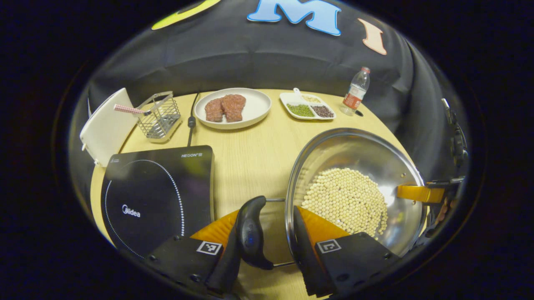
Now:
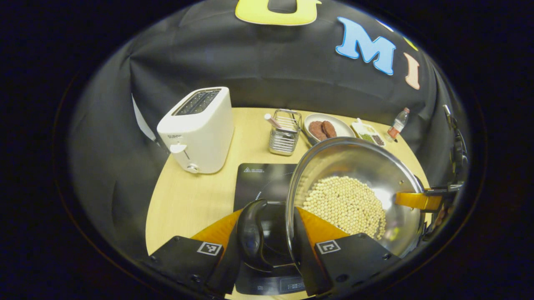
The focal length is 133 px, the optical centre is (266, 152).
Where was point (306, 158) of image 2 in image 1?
[307, 149]
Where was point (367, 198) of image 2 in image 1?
[369, 190]
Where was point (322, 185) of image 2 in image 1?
[323, 178]
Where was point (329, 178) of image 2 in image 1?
[330, 171]
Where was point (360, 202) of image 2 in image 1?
[362, 195]
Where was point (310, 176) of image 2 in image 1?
[310, 168]
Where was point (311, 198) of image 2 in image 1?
[311, 191]
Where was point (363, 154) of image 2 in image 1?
[363, 145]
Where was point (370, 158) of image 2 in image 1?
[371, 149]
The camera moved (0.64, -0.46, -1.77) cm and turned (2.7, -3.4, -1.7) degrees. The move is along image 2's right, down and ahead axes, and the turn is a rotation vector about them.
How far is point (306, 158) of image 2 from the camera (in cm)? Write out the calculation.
In image 1: (307, 149)
Lens distortion: small
Without the rotation = (307, 149) rotated by (-2.7, 3.4, 1.7) degrees = (316, 157)
Parallax in x = 316 - 306 = 10 px
Pixels from centre = 316 - 266 = 50 px
Depth = (focal length · move right - pixels from centre · move ahead) / parallax = (133 · 0.64 - 50 · (-1.77)) / 10 = (85.12 - (-88.5)) / 10 = 173.62 / 10 = 17.4 cm
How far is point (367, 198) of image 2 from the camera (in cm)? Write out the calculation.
In image 1: (369, 190)
Lens distortion: too large to triangulate
Estimated depth ≈ 18.8 cm
